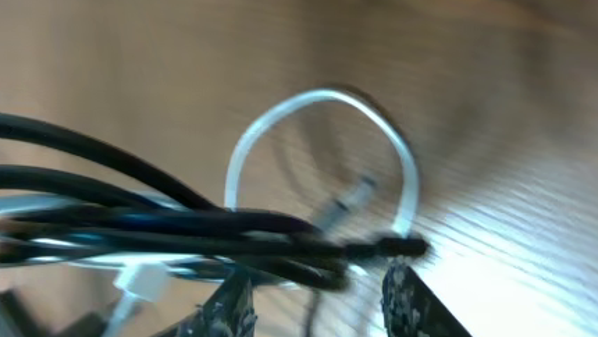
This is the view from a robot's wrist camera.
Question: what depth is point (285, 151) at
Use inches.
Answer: 10.1 inches

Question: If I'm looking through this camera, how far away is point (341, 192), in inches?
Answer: 9.2 inches

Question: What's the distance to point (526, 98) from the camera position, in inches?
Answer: 6.8 inches

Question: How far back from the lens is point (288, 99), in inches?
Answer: 10.0 inches

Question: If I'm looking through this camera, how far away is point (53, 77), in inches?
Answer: 17.9 inches

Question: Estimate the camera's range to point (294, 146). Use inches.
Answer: 10.0 inches

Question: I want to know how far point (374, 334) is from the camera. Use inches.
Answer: 8.9 inches

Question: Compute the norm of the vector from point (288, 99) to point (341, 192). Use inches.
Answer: 2.4 inches

